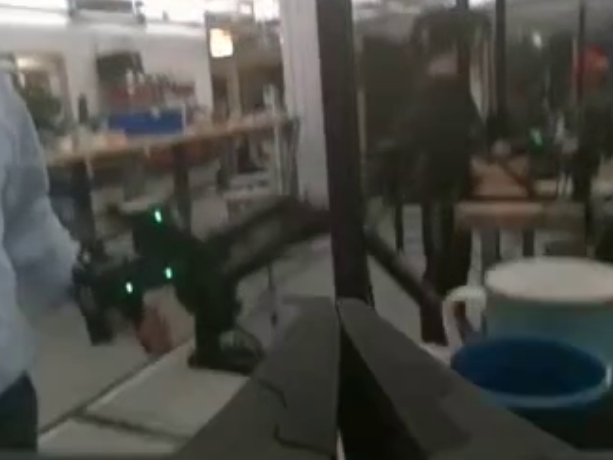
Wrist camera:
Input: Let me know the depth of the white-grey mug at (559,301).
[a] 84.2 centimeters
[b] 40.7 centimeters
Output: b
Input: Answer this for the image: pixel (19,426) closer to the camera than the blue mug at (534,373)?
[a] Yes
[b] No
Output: b
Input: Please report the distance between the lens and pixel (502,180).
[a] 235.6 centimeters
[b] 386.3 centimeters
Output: a
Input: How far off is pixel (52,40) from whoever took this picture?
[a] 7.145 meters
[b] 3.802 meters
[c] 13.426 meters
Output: b
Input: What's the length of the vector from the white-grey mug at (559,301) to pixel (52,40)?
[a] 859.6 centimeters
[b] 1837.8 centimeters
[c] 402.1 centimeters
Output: c
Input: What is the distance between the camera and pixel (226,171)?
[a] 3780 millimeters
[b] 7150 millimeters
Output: a
